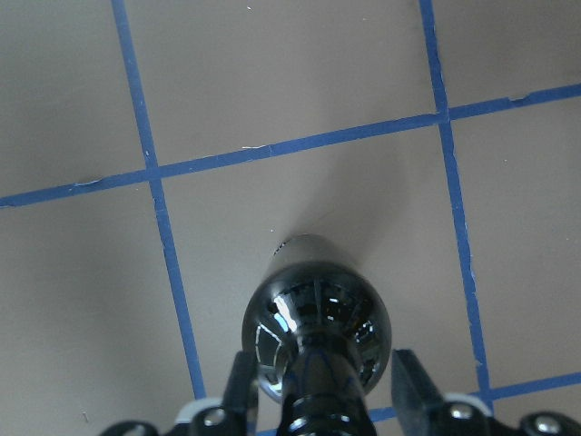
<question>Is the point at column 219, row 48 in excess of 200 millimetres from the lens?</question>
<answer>Yes.</answer>
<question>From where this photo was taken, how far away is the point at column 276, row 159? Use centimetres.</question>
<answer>~34.6 centimetres.</answer>
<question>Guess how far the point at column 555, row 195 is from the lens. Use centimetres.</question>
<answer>~34.6 centimetres.</answer>
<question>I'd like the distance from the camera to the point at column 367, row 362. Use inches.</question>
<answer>~7.6 inches.</answer>
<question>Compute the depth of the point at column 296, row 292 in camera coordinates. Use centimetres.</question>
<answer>~19.4 centimetres.</answer>
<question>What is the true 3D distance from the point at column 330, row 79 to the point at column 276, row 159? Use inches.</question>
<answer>~3.1 inches.</answer>
